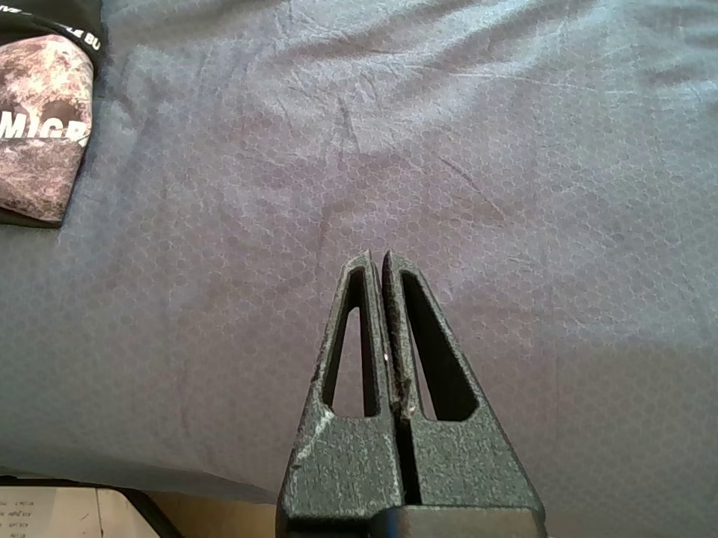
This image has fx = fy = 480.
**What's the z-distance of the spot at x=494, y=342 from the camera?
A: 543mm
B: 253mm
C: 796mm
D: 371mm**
B

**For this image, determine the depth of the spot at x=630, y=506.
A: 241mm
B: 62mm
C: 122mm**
A

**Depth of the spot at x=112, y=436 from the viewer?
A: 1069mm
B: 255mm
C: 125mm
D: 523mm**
B

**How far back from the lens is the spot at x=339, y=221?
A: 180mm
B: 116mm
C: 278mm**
C

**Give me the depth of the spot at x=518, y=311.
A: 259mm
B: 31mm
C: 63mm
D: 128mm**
A

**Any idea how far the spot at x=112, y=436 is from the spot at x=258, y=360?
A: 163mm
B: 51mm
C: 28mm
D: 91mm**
D

